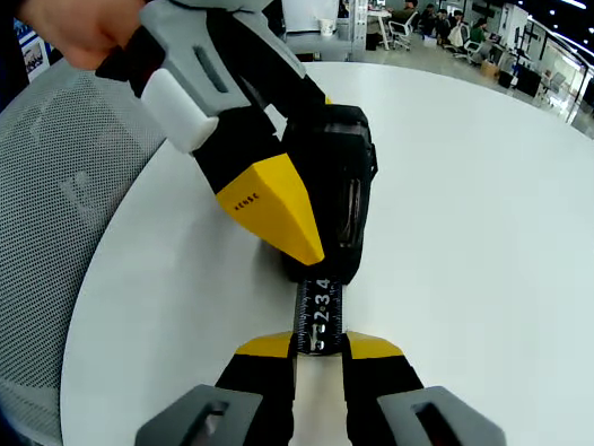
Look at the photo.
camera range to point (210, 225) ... 18 centimeters
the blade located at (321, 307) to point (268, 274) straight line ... 5 centimeters
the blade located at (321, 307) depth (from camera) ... 12 centimeters
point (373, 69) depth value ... 38 centimeters
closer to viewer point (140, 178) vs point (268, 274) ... point (268, 274)
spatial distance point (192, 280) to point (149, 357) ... 7 centimeters
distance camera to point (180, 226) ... 18 centimeters
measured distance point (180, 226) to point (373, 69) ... 43 centimeters
